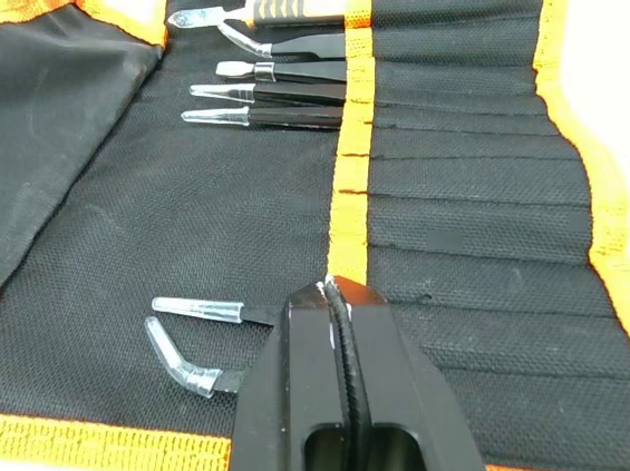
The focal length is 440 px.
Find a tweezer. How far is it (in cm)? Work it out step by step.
Pixel: (322, 117)
Edge pixels: (183, 118), (341, 118)
Size in the image = 341 - 183 = 158 px
Actual size ≈ 5.9 cm
Distance = focal length · actual size / size in the image = 440 · 5.9 / 158 = 16.4 cm
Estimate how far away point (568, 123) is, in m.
0.139
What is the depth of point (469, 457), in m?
0.056
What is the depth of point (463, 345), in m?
0.099
